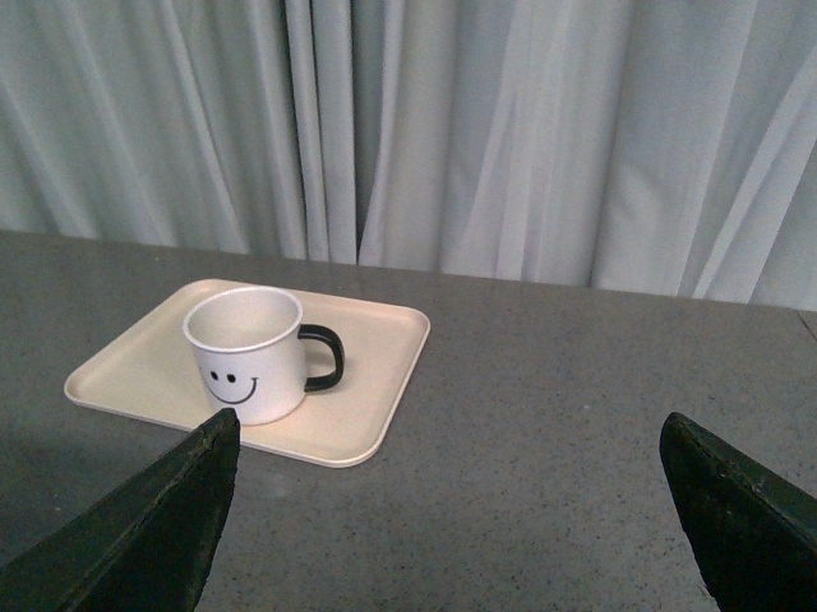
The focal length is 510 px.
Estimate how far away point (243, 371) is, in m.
0.376
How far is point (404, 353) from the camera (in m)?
0.513
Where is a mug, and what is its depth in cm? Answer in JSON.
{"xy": [245, 332], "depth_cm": 46.3}
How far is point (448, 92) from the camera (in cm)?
53.4
